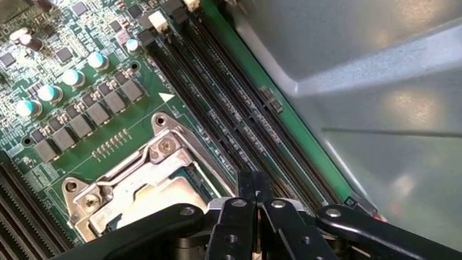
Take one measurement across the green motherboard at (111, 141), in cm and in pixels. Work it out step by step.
Physical size ≈ 13.4 cm
Edges: (39, 196), (241, 42)
Size in pixels = √((241 − 39)² + (196 − 42)²) = 254 px
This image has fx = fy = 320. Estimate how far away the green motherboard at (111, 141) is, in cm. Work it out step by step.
Depth = focal length × physical size / size in pixels = 320 × 13.4 / 254 = 16.9 cm
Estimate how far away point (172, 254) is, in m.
0.094
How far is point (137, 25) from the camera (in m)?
0.174
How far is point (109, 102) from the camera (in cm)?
16.3
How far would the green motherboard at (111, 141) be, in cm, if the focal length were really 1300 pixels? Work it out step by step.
Depth = focal length × physical size / size in pixels = 1300 × 13.4 / 254 = 68.6 cm
